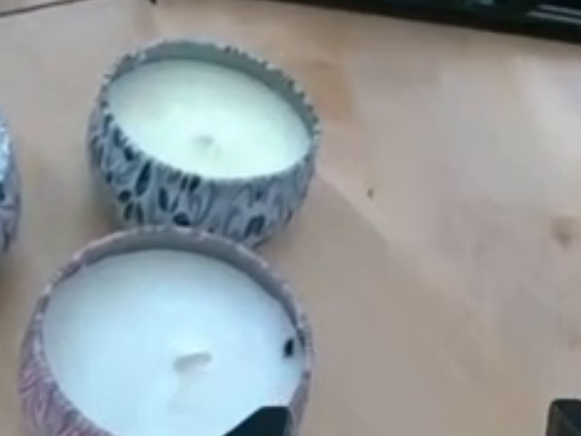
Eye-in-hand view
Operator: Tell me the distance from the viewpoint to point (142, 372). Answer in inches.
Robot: 6.4 in
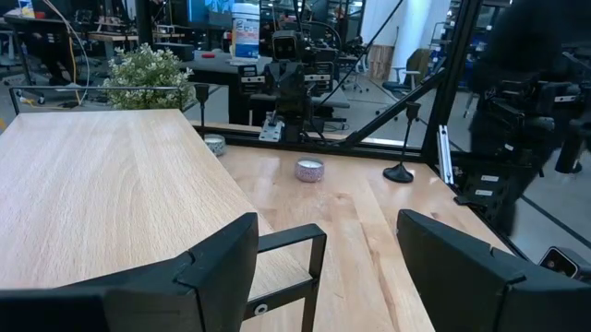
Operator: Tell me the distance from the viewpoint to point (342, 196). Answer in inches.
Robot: 22.5 in
